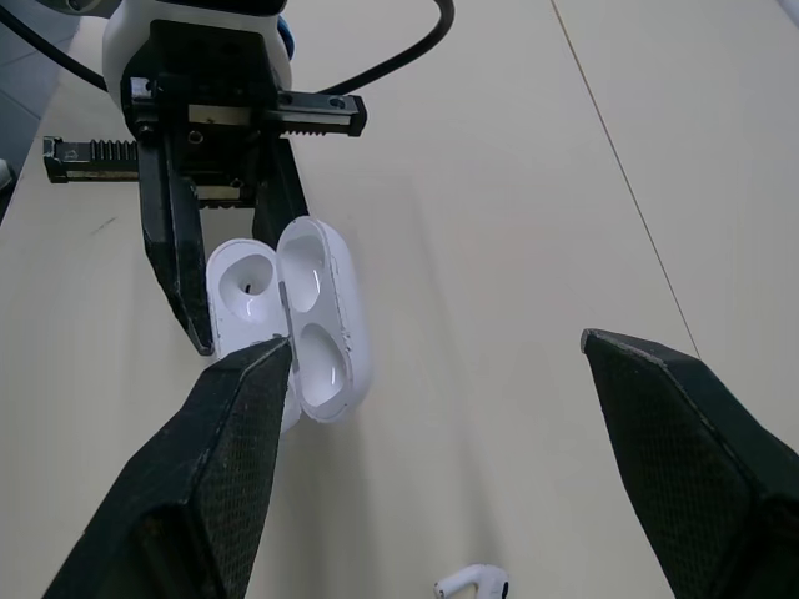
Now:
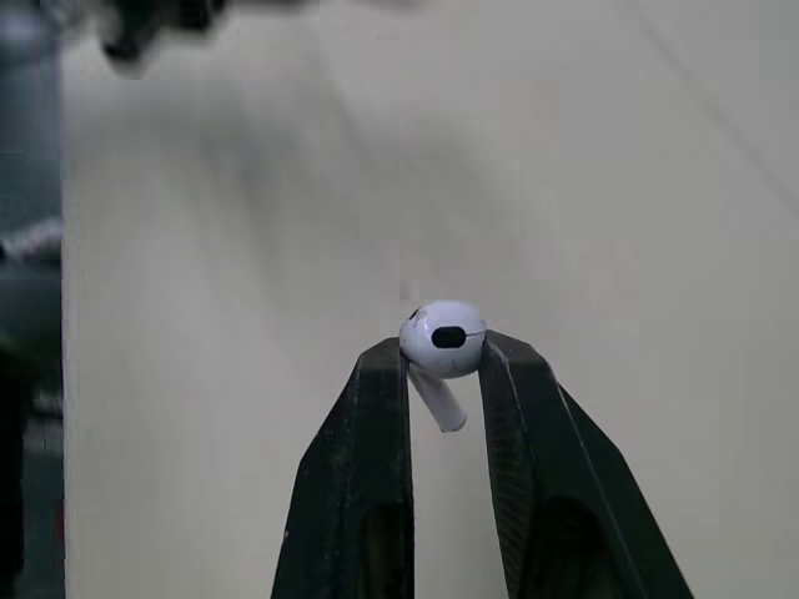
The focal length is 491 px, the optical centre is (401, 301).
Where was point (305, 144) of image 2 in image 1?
hidden
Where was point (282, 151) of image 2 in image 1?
hidden
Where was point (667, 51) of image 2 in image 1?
[645, 242]
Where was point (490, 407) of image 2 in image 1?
on the gripper
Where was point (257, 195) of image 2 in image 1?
hidden
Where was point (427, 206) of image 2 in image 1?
[397, 318]
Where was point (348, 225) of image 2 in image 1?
hidden
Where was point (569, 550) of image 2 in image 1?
on the gripper
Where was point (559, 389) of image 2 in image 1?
on the gripper
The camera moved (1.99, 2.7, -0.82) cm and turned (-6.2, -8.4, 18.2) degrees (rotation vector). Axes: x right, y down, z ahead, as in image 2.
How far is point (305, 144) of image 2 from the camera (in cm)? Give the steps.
Match in image 1: hidden, so can't triangulate
Depth: about 28.3 cm
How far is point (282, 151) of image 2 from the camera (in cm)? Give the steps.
Match in image 1: hidden, so can't triangulate
Depth: about 28.1 cm
